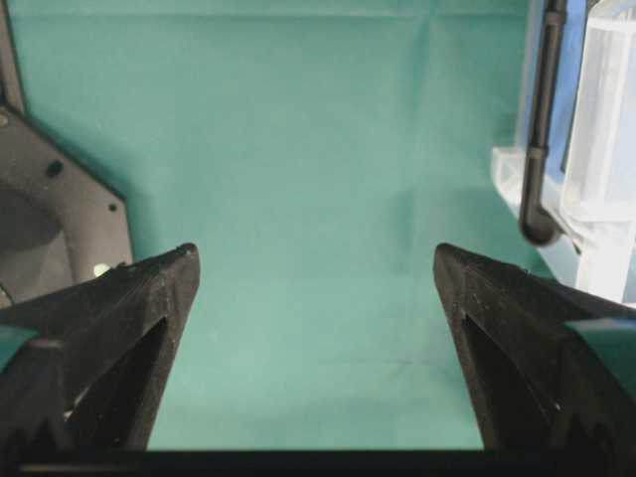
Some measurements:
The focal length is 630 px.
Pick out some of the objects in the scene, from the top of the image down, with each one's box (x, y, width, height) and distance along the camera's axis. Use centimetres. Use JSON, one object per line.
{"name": "black metal bracket", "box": [519, 0, 48, 245], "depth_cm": 30.6}
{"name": "clear plastic container", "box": [559, 0, 77, 301], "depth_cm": 23.8}

